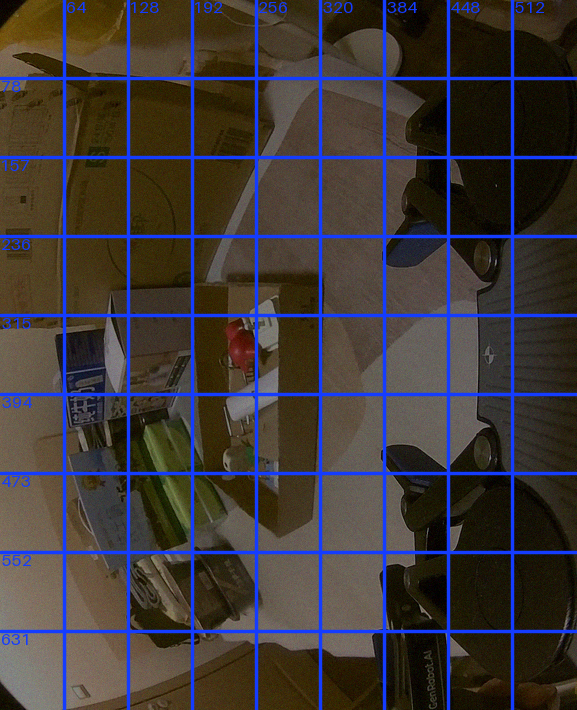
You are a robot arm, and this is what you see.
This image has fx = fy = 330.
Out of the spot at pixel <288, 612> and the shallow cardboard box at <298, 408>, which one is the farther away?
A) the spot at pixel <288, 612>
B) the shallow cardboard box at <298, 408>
A
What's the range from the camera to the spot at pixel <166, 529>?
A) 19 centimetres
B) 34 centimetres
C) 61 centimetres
C
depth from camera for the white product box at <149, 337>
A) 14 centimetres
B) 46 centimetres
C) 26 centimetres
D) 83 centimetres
B
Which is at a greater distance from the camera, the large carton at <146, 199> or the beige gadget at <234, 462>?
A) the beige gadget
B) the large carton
A
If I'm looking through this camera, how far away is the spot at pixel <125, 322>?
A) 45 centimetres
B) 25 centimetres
A
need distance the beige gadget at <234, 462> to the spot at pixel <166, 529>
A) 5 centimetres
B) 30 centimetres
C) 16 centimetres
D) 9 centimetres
B
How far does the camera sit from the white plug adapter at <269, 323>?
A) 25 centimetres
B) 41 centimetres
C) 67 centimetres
B
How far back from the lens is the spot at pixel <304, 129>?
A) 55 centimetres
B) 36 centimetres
B
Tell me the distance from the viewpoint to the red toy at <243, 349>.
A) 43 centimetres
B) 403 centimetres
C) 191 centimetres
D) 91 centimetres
A
